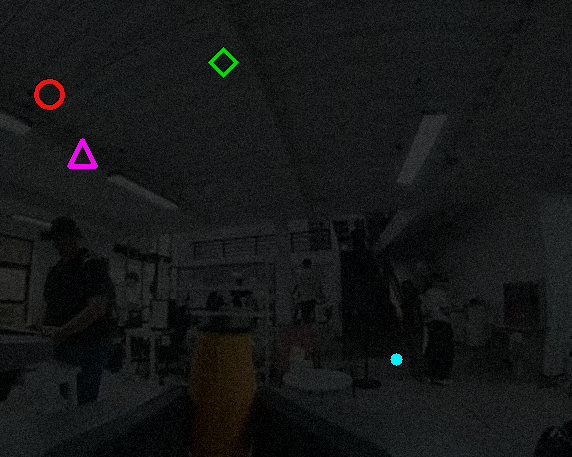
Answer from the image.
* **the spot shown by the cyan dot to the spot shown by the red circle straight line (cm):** 536
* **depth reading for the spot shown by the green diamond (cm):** 179
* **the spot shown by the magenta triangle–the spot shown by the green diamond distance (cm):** 185
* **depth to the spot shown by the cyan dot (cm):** 371
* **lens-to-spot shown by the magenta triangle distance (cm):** 226
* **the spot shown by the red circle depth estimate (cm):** 155
